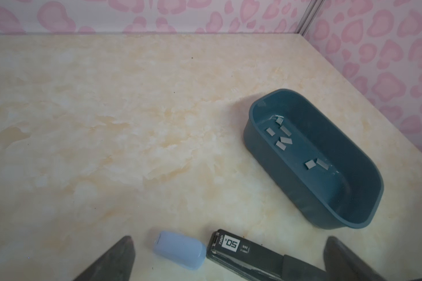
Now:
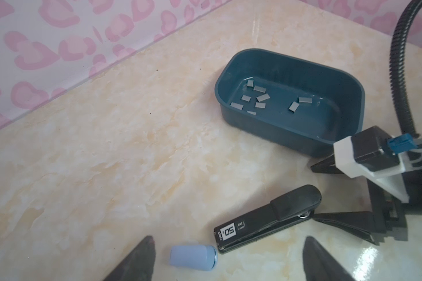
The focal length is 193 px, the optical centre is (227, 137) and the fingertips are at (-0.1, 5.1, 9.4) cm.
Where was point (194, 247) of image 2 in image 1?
[186, 239]
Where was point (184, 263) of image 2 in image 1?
[171, 252]
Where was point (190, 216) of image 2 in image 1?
[185, 207]
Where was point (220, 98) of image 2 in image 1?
[253, 118]
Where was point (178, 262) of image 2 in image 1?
[164, 249]
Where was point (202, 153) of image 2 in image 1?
[213, 152]
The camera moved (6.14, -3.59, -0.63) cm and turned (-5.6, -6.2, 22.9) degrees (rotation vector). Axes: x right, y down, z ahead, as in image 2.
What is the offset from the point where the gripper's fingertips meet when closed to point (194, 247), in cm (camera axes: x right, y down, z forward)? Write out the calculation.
Same point in image 1: (186, 239)
Lens distortion: small
Without the rotation = (186, 239) rotated by (5.6, 6.2, -22.9) degrees = (245, 219)
Shift in x = 245 − 194 = 51 px
Pixels from centre = 245 − 227 = 18 px
Depth = (focal length × move right − pixels from centre × move ahead) / shift = (193 × 6.14 − 18 × (-0.63)) / 51 = (1185.02 − (-11.34)) / 51 = 1196.36 / 51 = 23.5 cm
Right of the camera ≈ -4.0 cm
Down from the camera ≈ 12.6 cm
Offset = (right, down, depth) − fingertips = (-4.0, 12.6, 23.5) − (-0.1, 5.1, 9.4) = (-3.9, 7.5, 14.1) cm
Would the fingertips close on that exact spot? no
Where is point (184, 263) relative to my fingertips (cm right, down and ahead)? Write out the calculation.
Same point in image 1: (171, 252)
Lens distortion: small
Without the rotation = (171, 252) rotated by (5.6, 6.2, -22.9) degrees = (237, 235)
Shift in x = 237 − 184 = 53 px
Pixels from centre = 237 − 227 = 10 px
Depth = (focal length × move right − pixels from centre × move ahead) / shift = (193 × 6.14 − 10 × (-0.63)) / 53 = (1185.02 − (-6.3)) / 53 = 1191.32 / 53 = 22.5 cm
Right of the camera ≈ -5.0 cm
Down from the camera ≈ 13.7 cm
Offset = (right, down, depth) − fingertips = (-5.0, 13.7, 22.5) − (-0.1, 5.1, 9.4) = (-4.9, 8.6, 13.1) cm
Would the fingertips close on that exact spot? no
